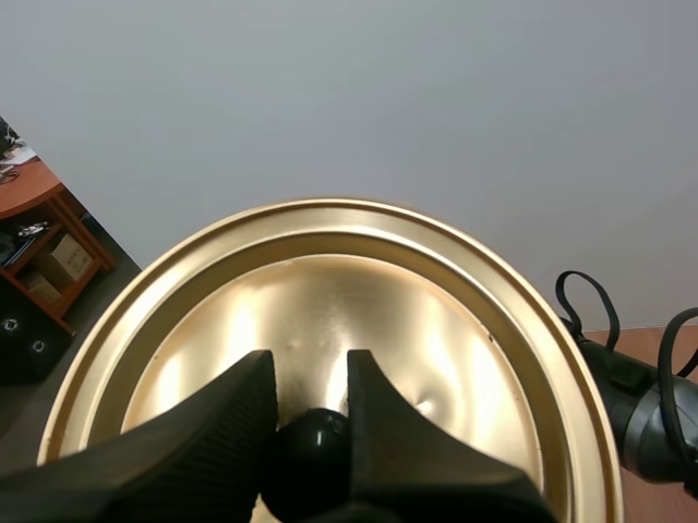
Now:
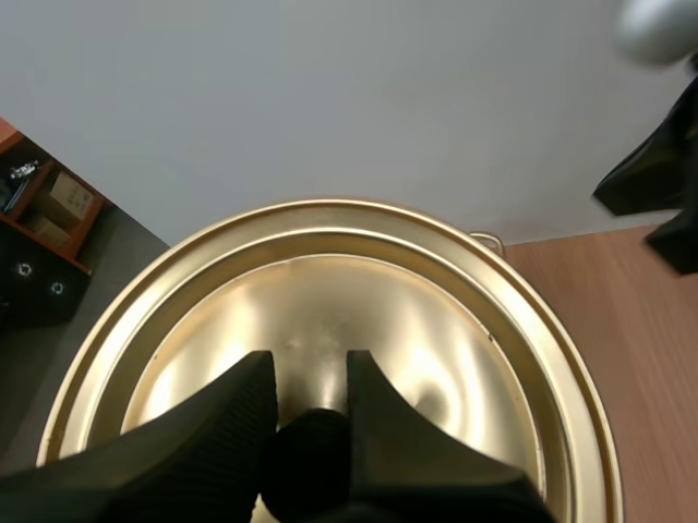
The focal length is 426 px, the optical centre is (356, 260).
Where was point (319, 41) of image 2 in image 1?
[331, 164]
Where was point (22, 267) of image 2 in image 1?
[9, 322]
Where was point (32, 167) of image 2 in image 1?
[40, 227]
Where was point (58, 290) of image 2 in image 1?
[38, 348]
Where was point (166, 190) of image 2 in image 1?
hidden
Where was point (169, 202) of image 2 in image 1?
hidden
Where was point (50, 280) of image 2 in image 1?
[33, 338]
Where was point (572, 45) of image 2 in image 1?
[518, 184]
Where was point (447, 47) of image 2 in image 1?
[427, 177]
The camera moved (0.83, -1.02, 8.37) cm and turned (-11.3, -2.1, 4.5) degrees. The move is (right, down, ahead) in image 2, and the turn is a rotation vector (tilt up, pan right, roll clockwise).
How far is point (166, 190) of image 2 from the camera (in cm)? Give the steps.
In image 1: hidden, so can't triangulate
Estimated depth ≈ 48.8 cm
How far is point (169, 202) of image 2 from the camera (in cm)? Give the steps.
In image 1: hidden, so can't triangulate
Estimated depth ≈ 50.8 cm
